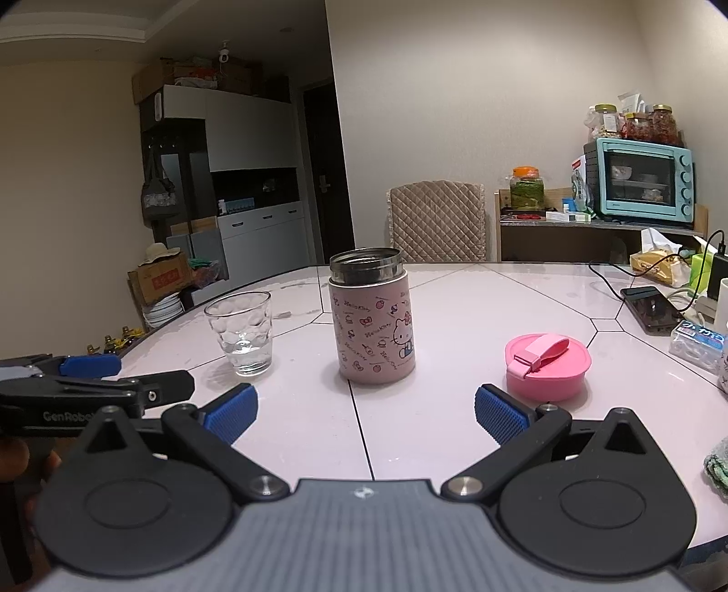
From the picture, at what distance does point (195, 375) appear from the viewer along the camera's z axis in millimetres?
404

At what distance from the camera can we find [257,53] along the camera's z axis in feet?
6.969

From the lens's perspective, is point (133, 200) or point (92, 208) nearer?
point (92, 208)

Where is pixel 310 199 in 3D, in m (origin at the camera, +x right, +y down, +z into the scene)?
(-0.517, -1.047, 3.190)

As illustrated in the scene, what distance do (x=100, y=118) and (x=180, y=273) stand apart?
1.291m

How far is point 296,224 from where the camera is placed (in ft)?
10.085

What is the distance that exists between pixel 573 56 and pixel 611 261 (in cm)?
92.1

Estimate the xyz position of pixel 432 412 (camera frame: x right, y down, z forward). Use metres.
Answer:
(0.061, 0.094, 0.290)

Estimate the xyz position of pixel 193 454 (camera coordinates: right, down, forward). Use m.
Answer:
(-0.040, 0.035, 0.067)

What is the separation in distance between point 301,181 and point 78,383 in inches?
129.04

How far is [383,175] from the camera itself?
1521 mm

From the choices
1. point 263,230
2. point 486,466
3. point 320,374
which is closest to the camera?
point 486,466

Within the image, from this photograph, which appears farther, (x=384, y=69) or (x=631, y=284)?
(x=384, y=69)

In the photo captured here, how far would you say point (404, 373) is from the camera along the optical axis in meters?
0.350

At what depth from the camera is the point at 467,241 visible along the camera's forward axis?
1.330 m

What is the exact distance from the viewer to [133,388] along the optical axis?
0.440 ft

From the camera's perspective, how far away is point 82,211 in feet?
5.033

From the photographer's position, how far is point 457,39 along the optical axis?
3.716ft

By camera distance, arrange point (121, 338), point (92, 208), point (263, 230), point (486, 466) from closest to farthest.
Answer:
point (486, 466) < point (92, 208) < point (121, 338) < point (263, 230)

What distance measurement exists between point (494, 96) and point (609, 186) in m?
0.635

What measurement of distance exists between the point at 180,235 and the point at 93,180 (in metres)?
0.894

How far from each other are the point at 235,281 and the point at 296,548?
259.1cm

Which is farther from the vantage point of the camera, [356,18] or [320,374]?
[356,18]
